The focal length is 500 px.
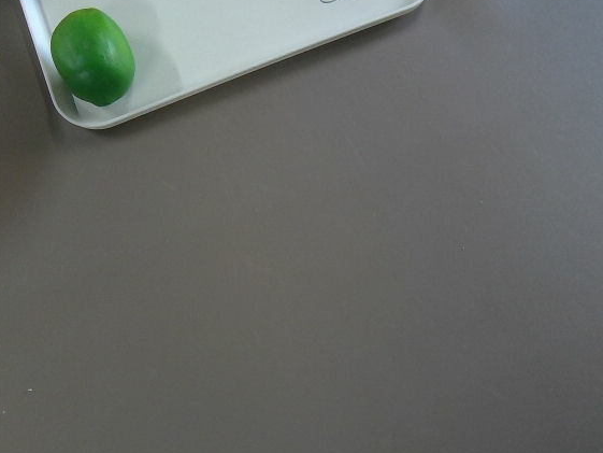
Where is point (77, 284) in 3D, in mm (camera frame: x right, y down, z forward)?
(-158, 41, 355)

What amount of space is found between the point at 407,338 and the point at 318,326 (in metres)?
0.062

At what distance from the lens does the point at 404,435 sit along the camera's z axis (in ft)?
1.091

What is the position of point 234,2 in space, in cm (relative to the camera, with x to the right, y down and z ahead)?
(-5.2, -17.6, 39.1)

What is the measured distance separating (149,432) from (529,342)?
0.863ft

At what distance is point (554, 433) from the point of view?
13.03 inches

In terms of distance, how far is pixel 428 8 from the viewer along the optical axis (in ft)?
1.278

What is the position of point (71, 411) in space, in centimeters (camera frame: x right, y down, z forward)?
(-15.5, 12.5, 33.9)

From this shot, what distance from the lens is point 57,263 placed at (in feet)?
1.173

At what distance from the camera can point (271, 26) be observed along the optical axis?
386 millimetres

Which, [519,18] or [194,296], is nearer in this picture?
[194,296]

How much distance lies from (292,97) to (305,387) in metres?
0.210

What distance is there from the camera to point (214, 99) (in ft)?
1.242

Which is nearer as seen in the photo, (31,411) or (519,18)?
(31,411)

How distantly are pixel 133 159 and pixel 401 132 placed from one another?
0.655 ft

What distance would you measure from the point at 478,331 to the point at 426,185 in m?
0.108

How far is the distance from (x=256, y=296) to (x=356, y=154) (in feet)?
0.414

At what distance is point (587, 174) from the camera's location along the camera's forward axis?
14.27 inches

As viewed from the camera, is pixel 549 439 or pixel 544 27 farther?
pixel 544 27

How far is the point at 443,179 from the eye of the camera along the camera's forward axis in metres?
0.364

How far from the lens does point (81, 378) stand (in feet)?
1.125
